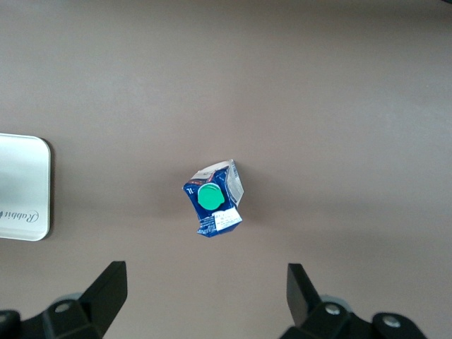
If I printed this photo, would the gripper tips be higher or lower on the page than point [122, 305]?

In the photo, the gripper tips appear higher than point [122, 305].

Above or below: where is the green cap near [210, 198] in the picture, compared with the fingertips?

In the picture, the green cap near [210, 198] is above the fingertips.

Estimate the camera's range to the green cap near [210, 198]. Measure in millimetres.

About 346 mm.

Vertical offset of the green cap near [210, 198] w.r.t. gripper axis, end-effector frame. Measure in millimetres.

Looks like 4 mm up.

